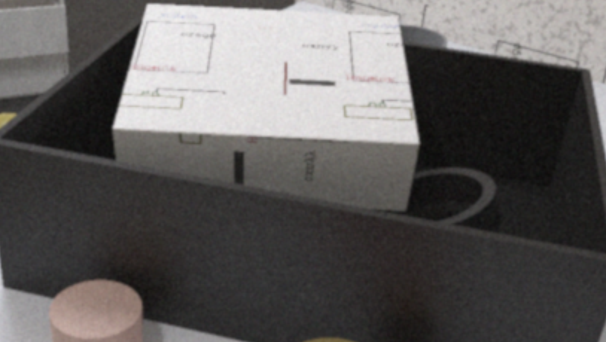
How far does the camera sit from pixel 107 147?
2.351ft

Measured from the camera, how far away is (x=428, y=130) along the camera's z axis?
0.777 metres

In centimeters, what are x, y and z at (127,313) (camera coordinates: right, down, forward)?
(-11.3, 9.1, 52.4)

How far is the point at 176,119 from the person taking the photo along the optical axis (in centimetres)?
55.0

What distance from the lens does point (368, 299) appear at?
1.705 ft

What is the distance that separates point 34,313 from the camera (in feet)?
1.864

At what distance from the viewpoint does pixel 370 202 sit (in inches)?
22.91

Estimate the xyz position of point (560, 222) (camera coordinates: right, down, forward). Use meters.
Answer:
(0.210, 0.042, 0.679)

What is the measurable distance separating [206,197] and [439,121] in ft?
1.070

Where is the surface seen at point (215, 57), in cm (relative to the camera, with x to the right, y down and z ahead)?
(-6.5, -8.4, 60.9)

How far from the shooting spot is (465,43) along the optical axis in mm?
1093

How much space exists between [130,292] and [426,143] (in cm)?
35.1

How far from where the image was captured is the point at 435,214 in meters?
0.718

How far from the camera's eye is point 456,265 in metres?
0.493

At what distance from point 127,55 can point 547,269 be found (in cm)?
41.4
